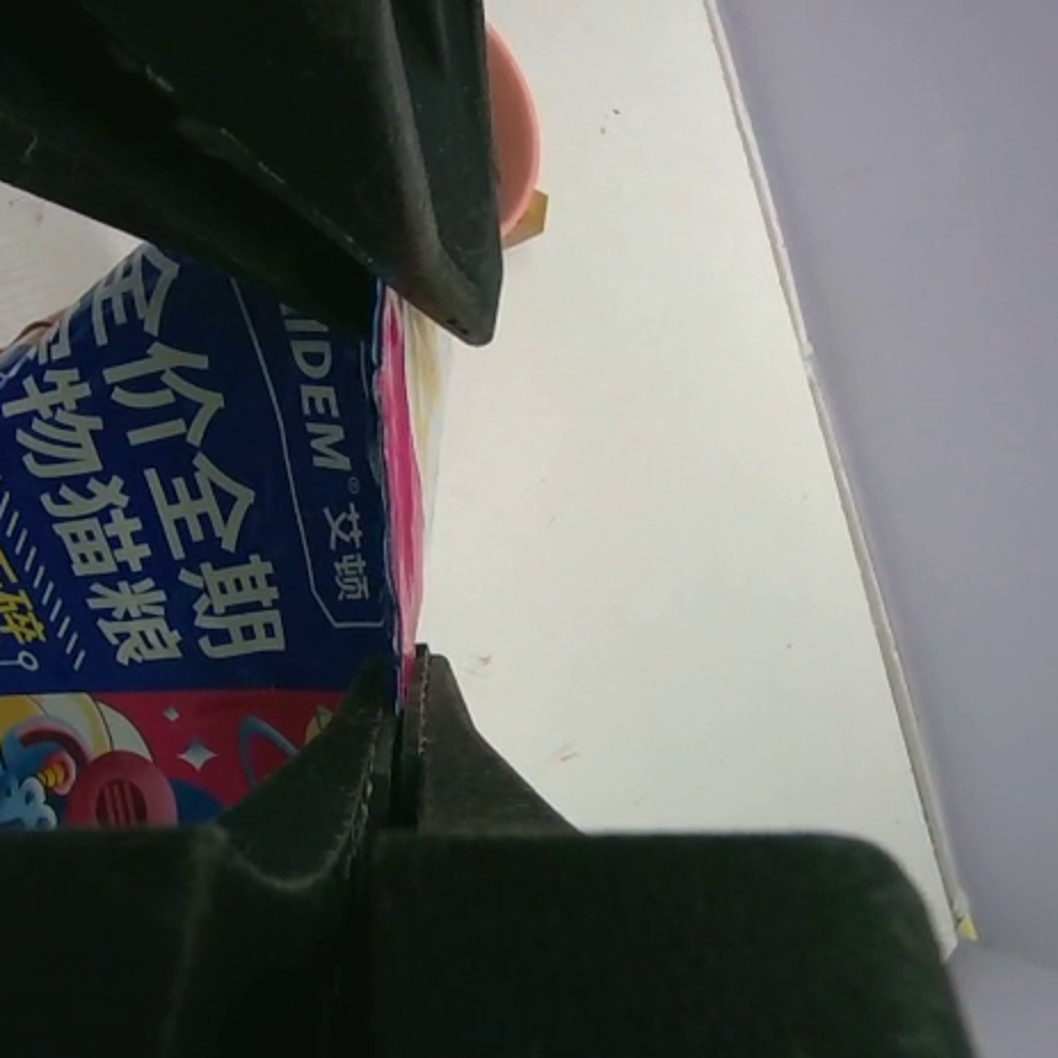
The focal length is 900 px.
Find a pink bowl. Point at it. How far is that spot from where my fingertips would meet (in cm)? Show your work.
Where the fingertips would meet: at (410, 672), depth ≈ 14.9 cm
Pink bowl: at (515, 115), depth ≈ 45.3 cm
Ahead = object depth − fingertip depth = 45.3 − 14.9 = 30.4 cm
Right of the fingertips ≈ 4.1 cm
Down from the fingertips ≈ -24.2 cm
Straight-line distance = √(ahead² + right² + down²) = √(30.4² + 4.1² + (-24.2)²) = 39.1 cm
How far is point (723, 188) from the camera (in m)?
0.611
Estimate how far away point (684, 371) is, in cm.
58.8
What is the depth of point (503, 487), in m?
0.505
